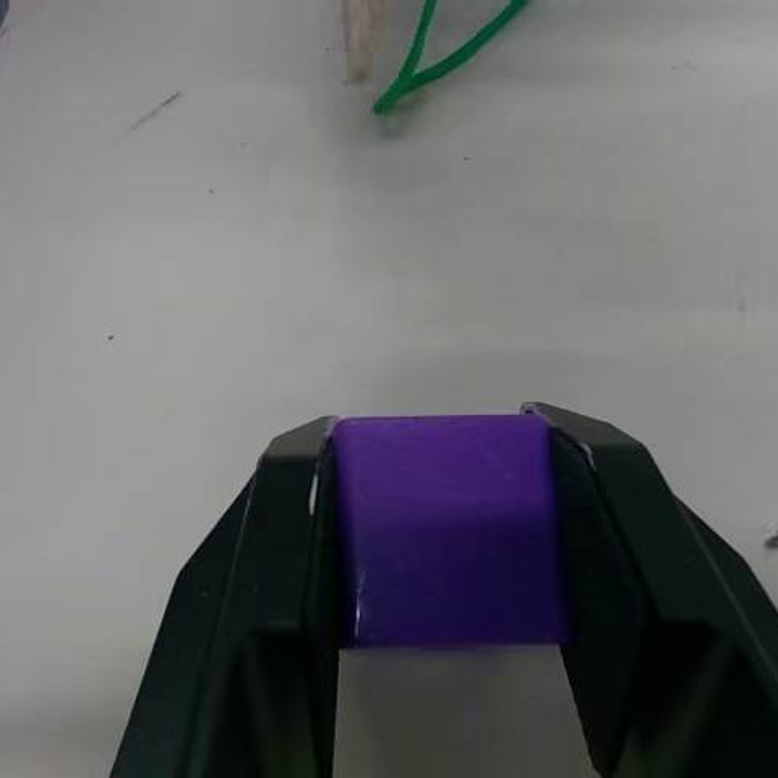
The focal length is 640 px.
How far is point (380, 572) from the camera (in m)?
0.075
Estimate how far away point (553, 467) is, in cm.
8.1
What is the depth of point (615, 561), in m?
0.065
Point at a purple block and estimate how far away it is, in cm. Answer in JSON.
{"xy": [446, 511], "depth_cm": 7.7}
